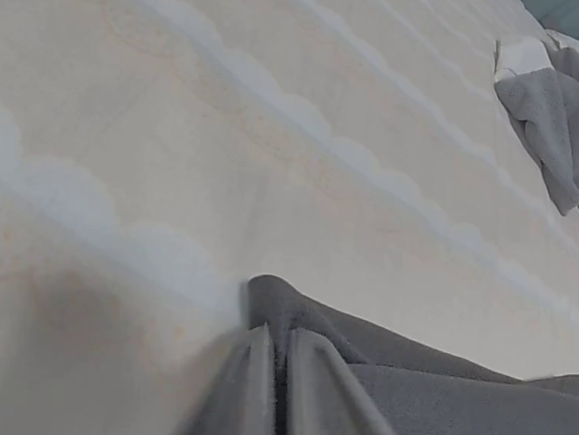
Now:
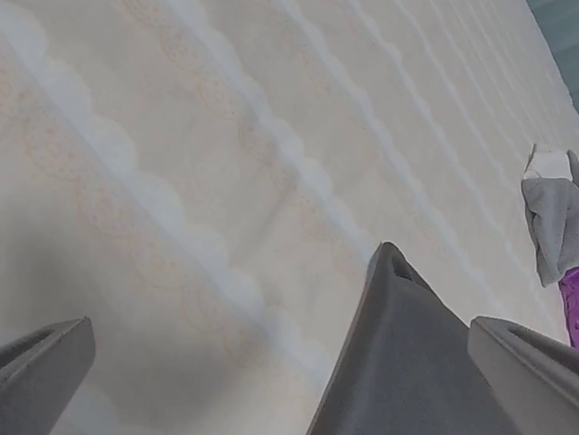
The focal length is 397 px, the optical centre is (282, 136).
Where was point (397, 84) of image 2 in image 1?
out of view
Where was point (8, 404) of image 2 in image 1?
on the gripper
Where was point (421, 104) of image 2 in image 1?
out of view
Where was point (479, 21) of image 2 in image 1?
out of view
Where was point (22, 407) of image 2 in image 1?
on the gripper
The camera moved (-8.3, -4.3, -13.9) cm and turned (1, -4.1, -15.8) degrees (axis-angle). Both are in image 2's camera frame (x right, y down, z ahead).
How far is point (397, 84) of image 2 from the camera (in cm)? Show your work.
Match in image 1: out of view, so can't triangulate
Depth by eye ≈ 31.2 cm
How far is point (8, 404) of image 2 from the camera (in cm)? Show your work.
Match in image 1: it moves with the camera, so can't triangulate
Depth by eye ≈ 5.6 cm
